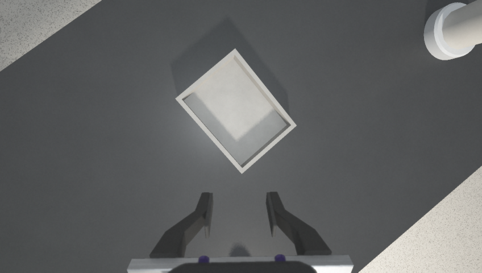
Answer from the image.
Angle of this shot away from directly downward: 8°
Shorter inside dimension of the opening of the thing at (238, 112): 10.0cm
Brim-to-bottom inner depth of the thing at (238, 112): 1.9cm
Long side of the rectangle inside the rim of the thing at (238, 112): 13.4cm
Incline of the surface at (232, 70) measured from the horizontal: 0°
